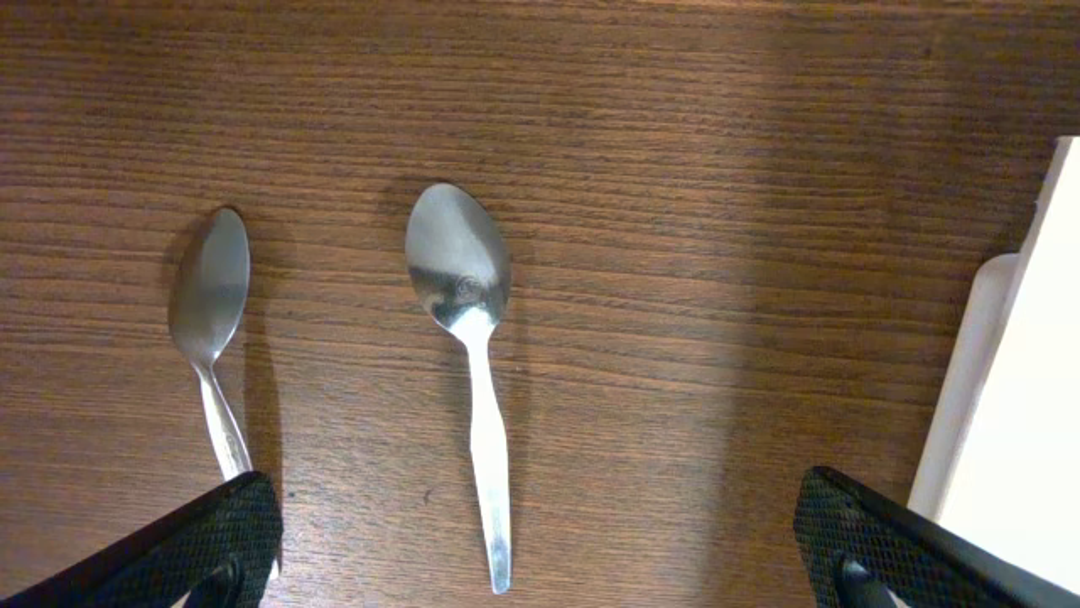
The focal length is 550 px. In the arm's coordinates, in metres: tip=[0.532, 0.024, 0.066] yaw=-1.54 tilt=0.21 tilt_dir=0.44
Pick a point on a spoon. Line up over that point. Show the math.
Spoon: pixel (456, 250)
Where the gripper would land: (559, 355)
Error right in the image ≈ -0.030 m
Error up in the image ≈ 0.032 m
Image right, in the arm's axes = (cos(yaw), sin(yaw)) = (cos(-1.54), sin(-1.54)) = (0.031, -1.000)
Image up, in the arm's axes = (-sin(yaw), cos(yaw)) = (1.000, 0.031)
Move = error right × image right + error up × image up = -0.030 × (0.031, -1.000) + 0.032 × (1.000, 0.031) = (0.031, 0.031) m
New position = tip + move = (0.532, 0.024) + (0.031, 0.031) = (0.563, 0.055) m
Length of the move = √(0.031² + 0.031²) = 0.044 m
Lined up already (within 0.02 m)? 0.044 ≥ 0.02, so no
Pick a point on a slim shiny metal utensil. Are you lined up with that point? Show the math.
Slim shiny metal utensil: pixel (215, 264)
Where the gripper would land: (559, 355)
Error right in the image ≈ -0.099 m
Error up in the image ≈ 0.027 m
Image right, in the arm's axes = (cos(yaw), sin(yaw)) = (cos(-1.54), sin(-1.54)) = (0.031, -1.000)
Image up, in the arm's axes = (-sin(yaw), cos(yaw)) = (1.000, 0.031)
Move = error right × image right + error up × image up = -0.099 × (0.031, -1.000) + 0.027 × (1.000, 0.031) = (0.024, 0.100) m
New position = tip + move = (0.532, 0.024) + (0.024, 0.100) = (0.556, 0.124) m
Length of the move = √(0.024² + 0.100²) = 0.103 m
Lined up (within 0.02 m)? 0.103 ≥ 0.02, so no
